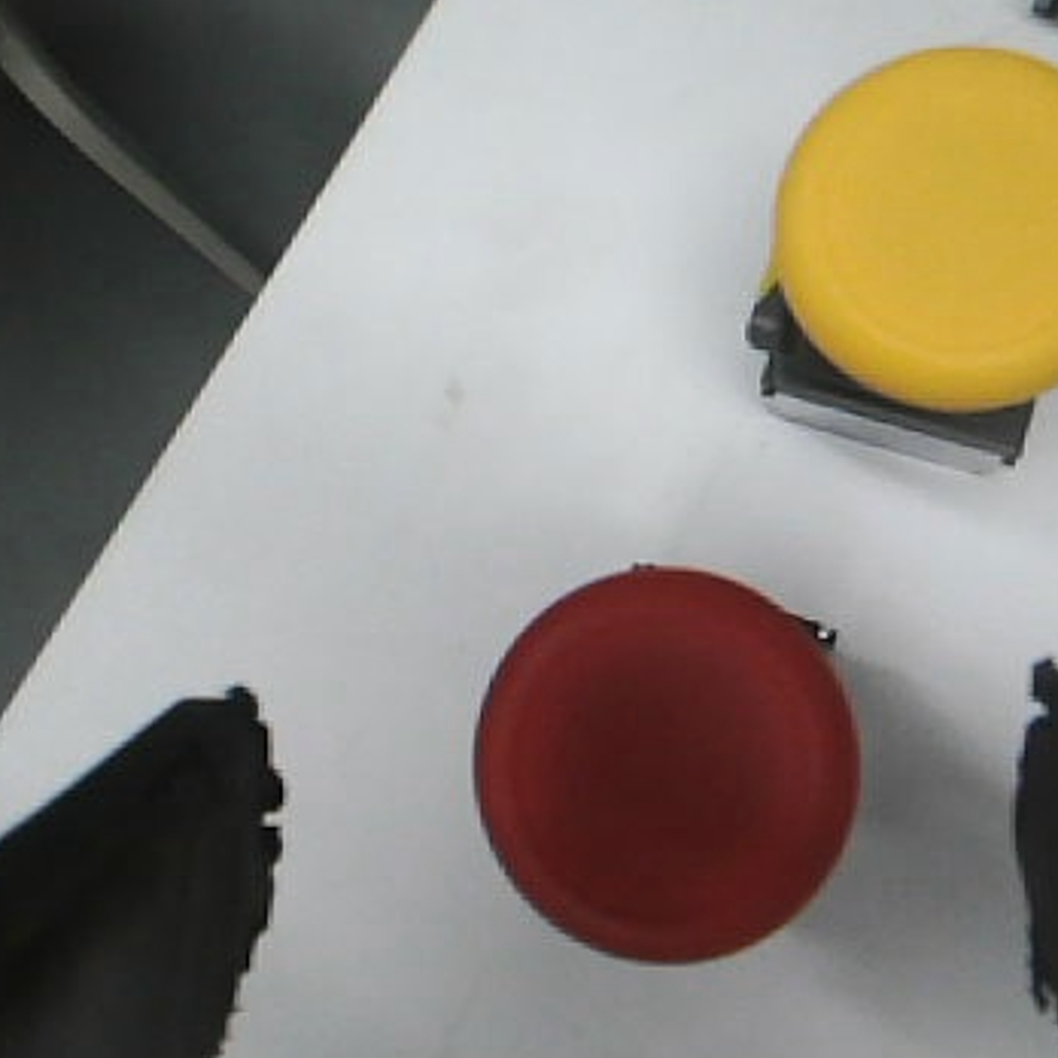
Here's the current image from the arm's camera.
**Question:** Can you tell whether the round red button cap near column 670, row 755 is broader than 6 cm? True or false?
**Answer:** false

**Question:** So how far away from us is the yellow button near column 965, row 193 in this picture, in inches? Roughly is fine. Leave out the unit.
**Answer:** 6

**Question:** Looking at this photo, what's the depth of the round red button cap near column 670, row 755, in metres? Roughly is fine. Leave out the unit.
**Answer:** 0.15

